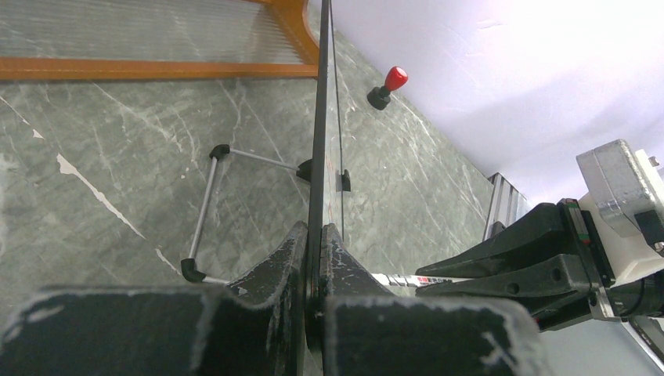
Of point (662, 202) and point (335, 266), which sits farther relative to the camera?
point (662, 202)

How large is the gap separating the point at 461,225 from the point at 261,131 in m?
0.36

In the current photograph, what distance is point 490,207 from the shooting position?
66.2cm

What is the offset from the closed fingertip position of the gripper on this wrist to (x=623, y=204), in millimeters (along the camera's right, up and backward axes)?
(150, 10, -15)

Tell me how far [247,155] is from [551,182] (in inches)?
26.31

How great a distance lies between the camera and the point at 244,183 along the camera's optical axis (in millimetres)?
369

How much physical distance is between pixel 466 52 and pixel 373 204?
0.43m

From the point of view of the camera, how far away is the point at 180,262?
11.27 inches

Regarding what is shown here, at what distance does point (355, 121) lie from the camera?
56.1 cm

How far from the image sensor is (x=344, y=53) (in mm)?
684

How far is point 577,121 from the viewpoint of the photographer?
0.65 meters

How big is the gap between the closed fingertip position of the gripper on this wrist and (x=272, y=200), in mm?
235

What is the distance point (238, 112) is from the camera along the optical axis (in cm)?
42.2

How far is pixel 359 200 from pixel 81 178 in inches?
12.03

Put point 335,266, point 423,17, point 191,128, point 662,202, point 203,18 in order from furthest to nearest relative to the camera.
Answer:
point 423,17
point 203,18
point 191,128
point 662,202
point 335,266

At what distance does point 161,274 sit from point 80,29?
28.8cm

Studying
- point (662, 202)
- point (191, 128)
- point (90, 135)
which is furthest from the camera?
point (191, 128)

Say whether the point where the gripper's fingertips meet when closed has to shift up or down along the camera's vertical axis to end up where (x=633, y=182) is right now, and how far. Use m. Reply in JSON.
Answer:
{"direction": "up", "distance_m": 0.021}

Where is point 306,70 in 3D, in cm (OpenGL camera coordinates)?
(-3.8, 18.7, -53.0)

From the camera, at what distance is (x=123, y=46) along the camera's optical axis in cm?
37.9

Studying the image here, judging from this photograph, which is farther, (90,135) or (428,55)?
(428,55)

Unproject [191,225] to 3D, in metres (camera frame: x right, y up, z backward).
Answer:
(-0.128, -0.033, -0.309)

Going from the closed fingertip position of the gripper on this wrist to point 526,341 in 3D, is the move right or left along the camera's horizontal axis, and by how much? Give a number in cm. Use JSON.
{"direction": "right", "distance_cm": 2.5}

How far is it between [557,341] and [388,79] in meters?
0.51

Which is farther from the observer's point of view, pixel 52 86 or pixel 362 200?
pixel 362 200

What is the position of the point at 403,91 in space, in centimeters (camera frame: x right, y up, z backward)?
(16.9, 23.0, -78.4)

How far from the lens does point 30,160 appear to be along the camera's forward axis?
26.5 centimetres
